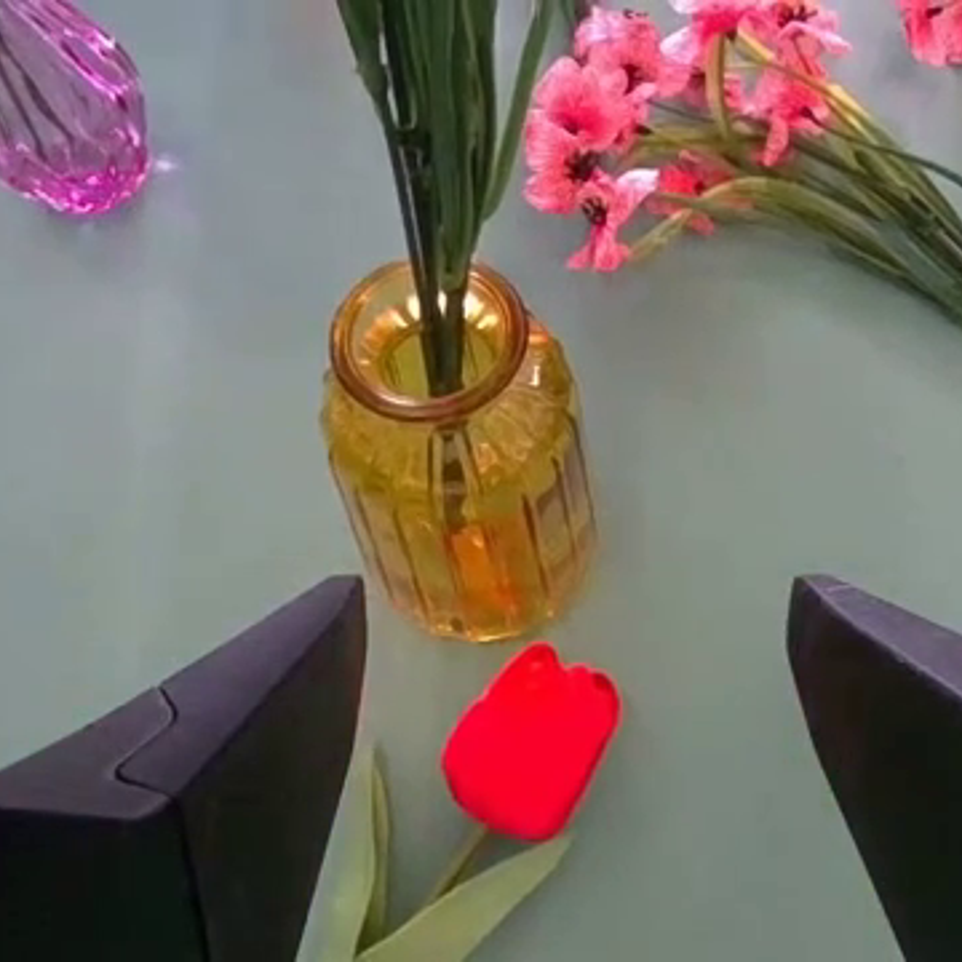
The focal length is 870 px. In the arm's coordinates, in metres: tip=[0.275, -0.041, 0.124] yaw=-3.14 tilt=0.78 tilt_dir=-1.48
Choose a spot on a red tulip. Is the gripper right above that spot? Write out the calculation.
Red tulip: pixel (527, 741)
Going straight down, the gripper lands at: (599, 739)
Offset right in the image ≈ -0.019 m
Offset up in the image ≈ -0.001 m
Image right, in the arm's axes = (cos(yaw), sin(yaw)) = (cos(-3.14), sin(-3.14)) = (-1.000, -0.002)
Image up, in the arm's axes = (-sin(yaw), cos(yaw)) = (0.002, -1.000)
Move = offset right × image right + offset up × image up = -0.019 × (-1.000, -0.002) + (-0.001) × (0.002, -1.000) = (0.019, 0.001) m
Goal = tip + move = (0.275, -0.041) + (0.019, 0.001) = (0.294, -0.040) m
Distance to move = √(0.019² + 0.001²) = 0.019 m
Lined up (within 0.02 m)? 0.019 < 0.02, so yes
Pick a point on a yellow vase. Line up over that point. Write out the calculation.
Yellow vase: pixel (460, 482)
Going straight down, the gripper lands at: (599, 739)
Offset right in the image ≈ -0.027 m
Offset up in the image ≈ 0.042 m
Image right, in the arm's axes = (cos(yaw), sin(yaw)) = (cos(-3.14), sin(-3.14)) = (-1.000, -0.002)
Image up, in the arm's axes = (-sin(yaw), cos(yaw)) = (0.002, -1.000)
Move = offset right × image right + offset up × image up = -0.027 × (-1.000, -0.002) + 0.042 × (0.002, -1.000) = (0.027, -0.042) m
Goal = tip + move = (0.275, -0.041) + (0.027, -0.042) = (0.302, -0.083) m
Distance to move = √(0.027² + (-0.042)²) = 0.050 m
Lined up already (within 0.02 m)? 0.050 ≥ 0.02, so no
